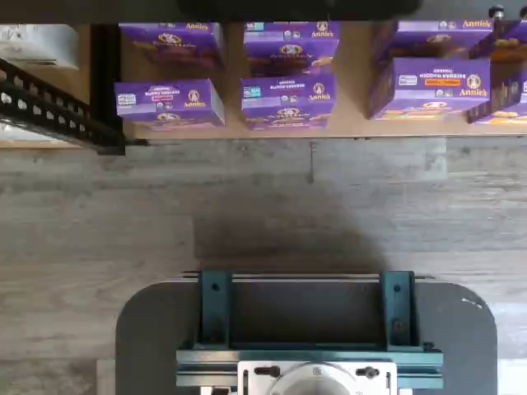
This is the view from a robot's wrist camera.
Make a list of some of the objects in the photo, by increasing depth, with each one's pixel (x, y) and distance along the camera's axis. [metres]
1. purple Annie's box: [409, 88], 0.715 m
2. purple Annie's box: [302, 101], 0.719 m
3. purple Annie's box: [161, 106], 0.722 m
4. purple Annie's box: [453, 39], 0.748 m
5. purple Annie's box: [272, 48], 0.751 m
6. purple Annie's box: [507, 104], 0.767 m
7. purple Annie's box: [507, 42], 0.770 m
8. purple Annie's box: [201, 44], 0.790 m
9. white package: [56, 45], 0.820 m

